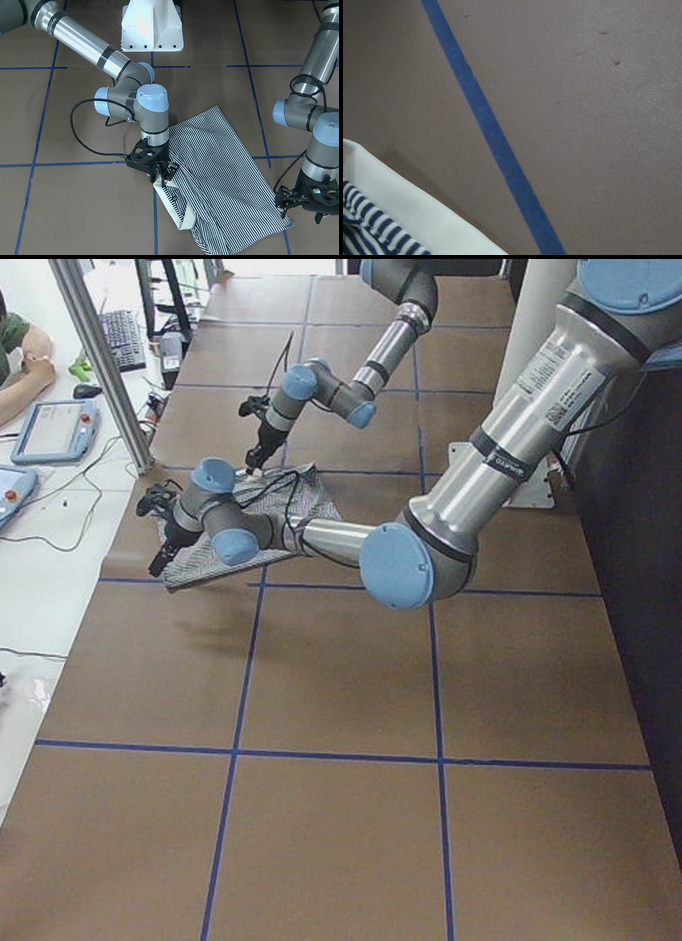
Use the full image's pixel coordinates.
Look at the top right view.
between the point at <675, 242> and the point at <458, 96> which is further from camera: That would be the point at <458, 96>.
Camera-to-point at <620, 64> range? Its depth is about 8.2 inches.
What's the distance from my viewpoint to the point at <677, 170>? 6.9 inches from the camera.
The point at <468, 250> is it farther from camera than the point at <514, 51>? No.
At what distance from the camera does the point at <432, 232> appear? Approximately 7.2 inches.
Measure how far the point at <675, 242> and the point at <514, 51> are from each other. I'd say 5.2 inches.
